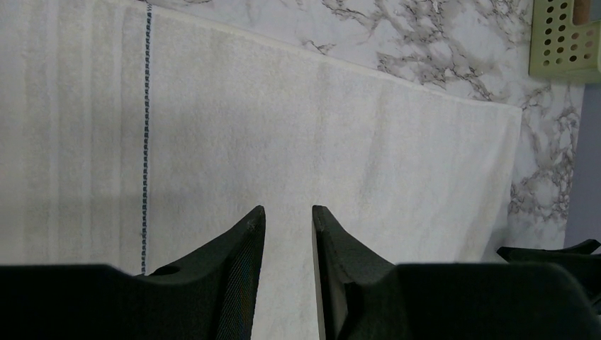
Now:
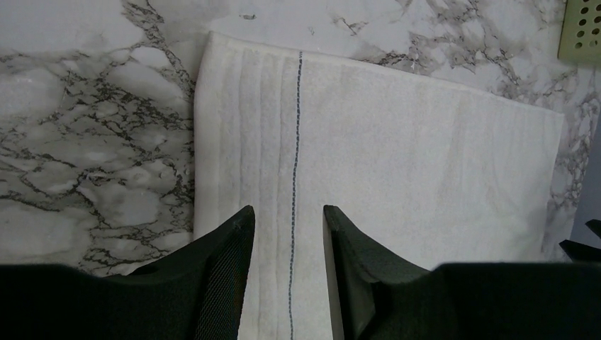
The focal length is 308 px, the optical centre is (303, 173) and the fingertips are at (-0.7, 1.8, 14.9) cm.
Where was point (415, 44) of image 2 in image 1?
[383, 63]
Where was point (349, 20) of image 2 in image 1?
[317, 42]
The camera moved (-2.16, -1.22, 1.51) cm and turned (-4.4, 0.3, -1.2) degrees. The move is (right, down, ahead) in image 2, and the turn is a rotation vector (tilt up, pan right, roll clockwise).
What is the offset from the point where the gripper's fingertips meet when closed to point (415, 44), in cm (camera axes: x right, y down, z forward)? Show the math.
Match in image 1: (383, 63)
Lens distortion: small
Corrected for the turn = (383, 63) rotated by (4.4, -0.3, 1.2) degrees = (386, 37)
Shift in x = 386 - 415 = -29 px
Pixels from centre = 386 - 303 = 83 px
Depth = (focal length × move right - pixels from centre × move ahead) / shift = (308 × (-2.16) - 83 × 1.51) / (-29) = (-665.28 - 125.33) / (-29) = -790.61 / (-29) = 27.3 cm
Right of the camera ≈ 10.0 cm
Down from the camera ≈ -11.5 cm
Offset = (right, down, depth) - fingertips = (10.0, -11.5, 27.3) - (-0.7, 1.8, 14.9) = (10.7, -13.3, 12.4) cm
If I closed now, would that point be between the fingertips? no
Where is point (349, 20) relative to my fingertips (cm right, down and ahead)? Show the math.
Match in image 1: (317, 42)
Lens distortion: small
Corrected for the turn = (317, 42) rotated by (4.4, -0.3, 1.2) degrees = (319, 13)
Shift in x = 319 - 349 = -30 px
Pixels from centre = 319 - 303 = 16 px
Depth = (focal length × move right - pixels from centre × move ahead) / shift = (308 × (-2.16) - 16 × 1.51) / (-30) = (-665.28 - 24.16) / (-30) = -689.44 / (-30) = 23.0 cm
Right of the camera ≈ 3.4 cm
Down from the camera ≈ -11.6 cm
Offset = (right, down, depth) - fingertips = (3.4, -11.6, 23.0) - (-0.7, 1.8, 14.9) = (4.1, -13.4, 8.1) cm
If I closed now, would that point be between the fingertips? no
